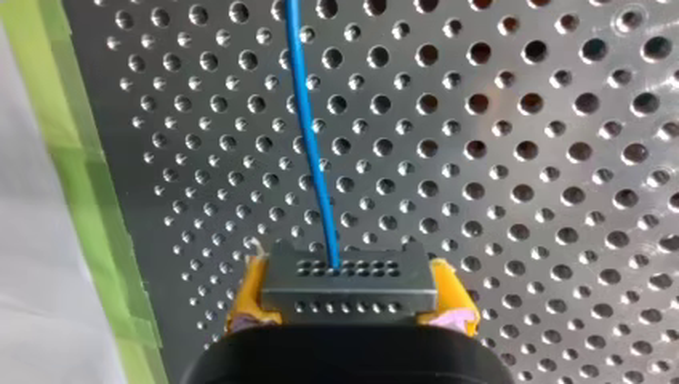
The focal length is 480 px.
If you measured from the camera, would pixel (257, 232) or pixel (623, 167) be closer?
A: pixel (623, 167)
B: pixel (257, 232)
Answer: A
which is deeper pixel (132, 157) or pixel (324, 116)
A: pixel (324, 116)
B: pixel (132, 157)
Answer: B
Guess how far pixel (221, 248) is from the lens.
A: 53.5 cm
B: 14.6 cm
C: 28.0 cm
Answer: C
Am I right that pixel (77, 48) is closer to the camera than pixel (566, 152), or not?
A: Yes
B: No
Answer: B
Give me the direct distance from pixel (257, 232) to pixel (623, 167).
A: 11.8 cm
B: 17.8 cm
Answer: B
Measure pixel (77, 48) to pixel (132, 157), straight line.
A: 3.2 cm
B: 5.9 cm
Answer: B
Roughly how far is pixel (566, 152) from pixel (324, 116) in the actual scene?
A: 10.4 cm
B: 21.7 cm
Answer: A
